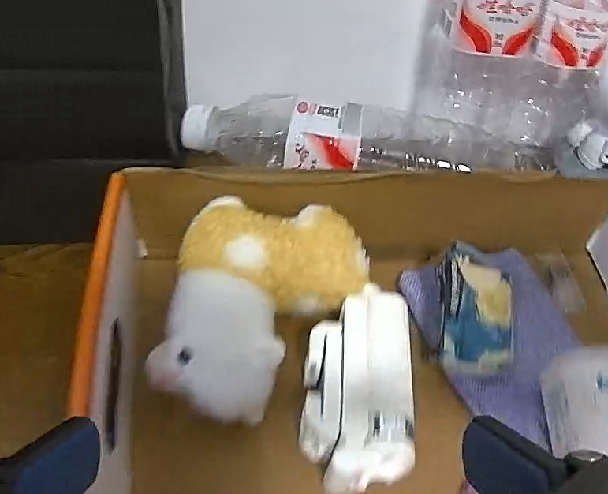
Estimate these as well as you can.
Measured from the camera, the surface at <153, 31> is 0.269 metres away.
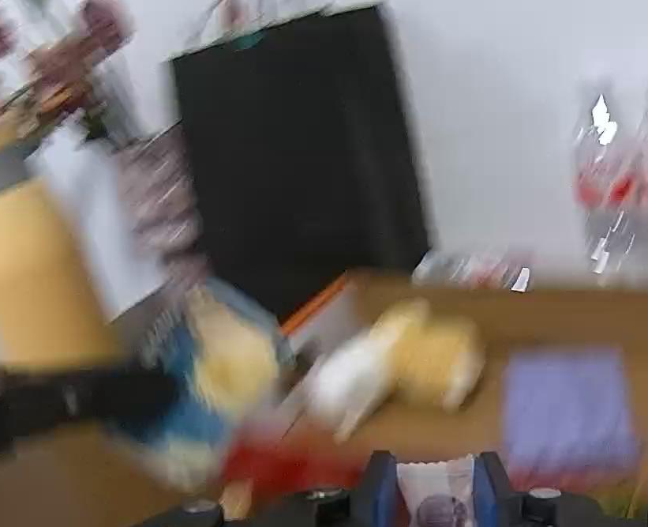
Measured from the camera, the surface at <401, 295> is 0.528 metres away.
